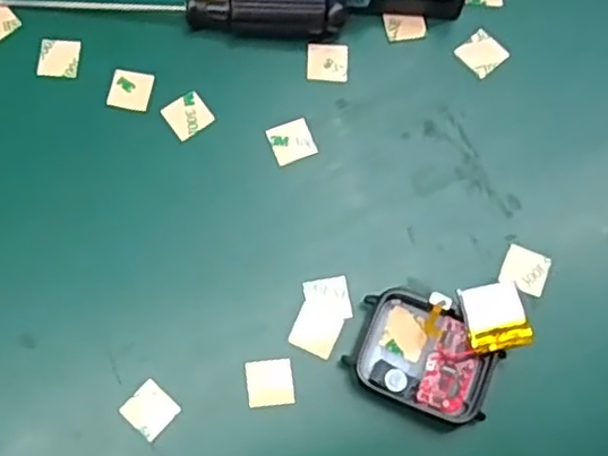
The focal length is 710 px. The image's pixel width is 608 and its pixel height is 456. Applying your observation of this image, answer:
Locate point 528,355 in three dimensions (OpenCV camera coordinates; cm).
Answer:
(7.6, 4.4, 25.2)

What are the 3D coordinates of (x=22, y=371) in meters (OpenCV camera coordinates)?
(-0.098, 0.050, 0.235)

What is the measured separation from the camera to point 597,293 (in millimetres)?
264

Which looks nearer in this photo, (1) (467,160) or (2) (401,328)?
(2) (401,328)

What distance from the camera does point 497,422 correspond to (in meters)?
0.243

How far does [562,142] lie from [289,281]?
0.114m

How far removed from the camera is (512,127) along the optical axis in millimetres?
279

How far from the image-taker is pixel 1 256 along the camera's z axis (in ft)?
0.808

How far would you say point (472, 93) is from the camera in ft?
0.924

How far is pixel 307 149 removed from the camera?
0.269 meters

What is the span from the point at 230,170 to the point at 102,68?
0.065 metres

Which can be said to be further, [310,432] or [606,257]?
[606,257]

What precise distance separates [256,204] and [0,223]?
0.094 m

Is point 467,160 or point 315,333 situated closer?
point 315,333

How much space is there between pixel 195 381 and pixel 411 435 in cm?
7.5

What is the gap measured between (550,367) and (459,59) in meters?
0.119

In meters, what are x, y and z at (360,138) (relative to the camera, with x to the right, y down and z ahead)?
(0.020, -0.033, 0.272)

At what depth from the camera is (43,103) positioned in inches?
10.48

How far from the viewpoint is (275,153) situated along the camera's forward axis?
0.876 feet

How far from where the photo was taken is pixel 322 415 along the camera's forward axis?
24.0 cm

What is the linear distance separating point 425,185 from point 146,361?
4.71 inches
